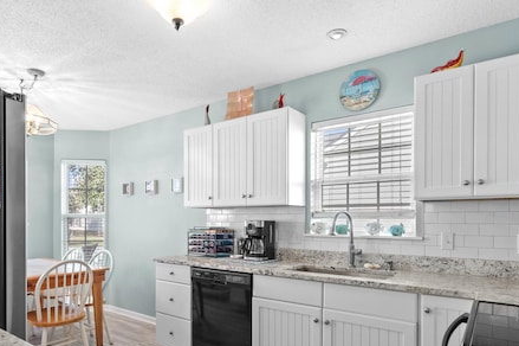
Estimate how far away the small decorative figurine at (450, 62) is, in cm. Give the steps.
Edges: (431, 73), (464, 50)
True size ≈ 25.1 cm
Size in pixels = √((464 - 431)² + (73 - 50)²) = 40 px
Focal length ≈ 360 px
Depth = focal length × true size / size in pixels = 360 × 25.1 / 40 = 225.9 cm
